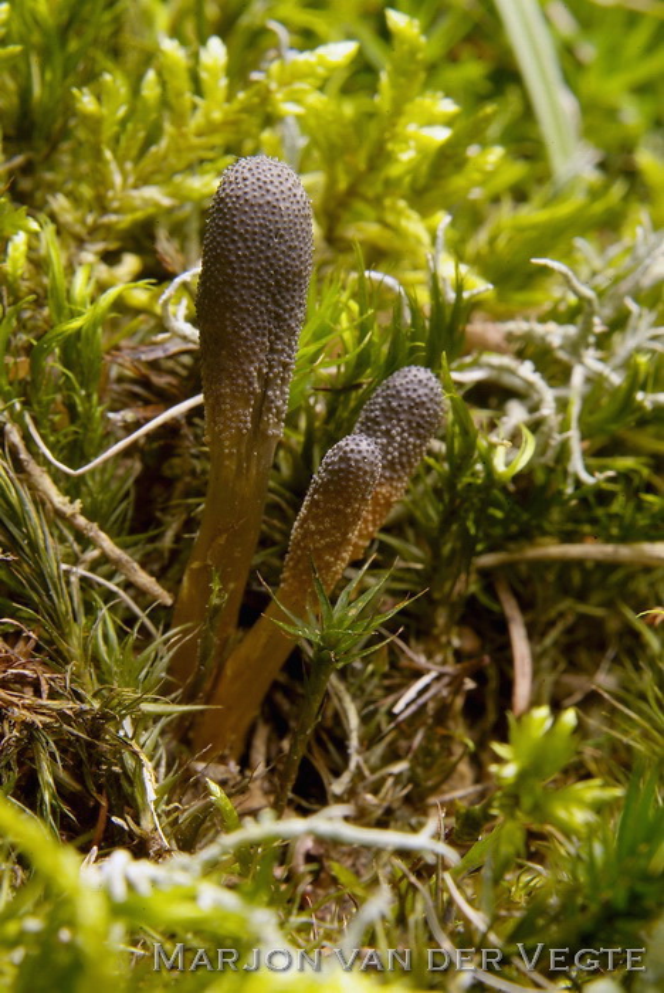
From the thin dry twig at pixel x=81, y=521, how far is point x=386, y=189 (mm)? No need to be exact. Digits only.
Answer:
47
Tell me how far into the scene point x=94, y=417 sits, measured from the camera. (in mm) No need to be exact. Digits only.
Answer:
100
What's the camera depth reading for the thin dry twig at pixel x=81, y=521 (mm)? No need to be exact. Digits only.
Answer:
96
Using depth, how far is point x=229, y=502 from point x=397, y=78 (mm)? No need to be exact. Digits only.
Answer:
49
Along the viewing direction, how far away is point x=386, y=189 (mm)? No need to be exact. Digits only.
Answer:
120
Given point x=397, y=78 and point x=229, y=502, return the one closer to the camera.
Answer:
point x=229, y=502
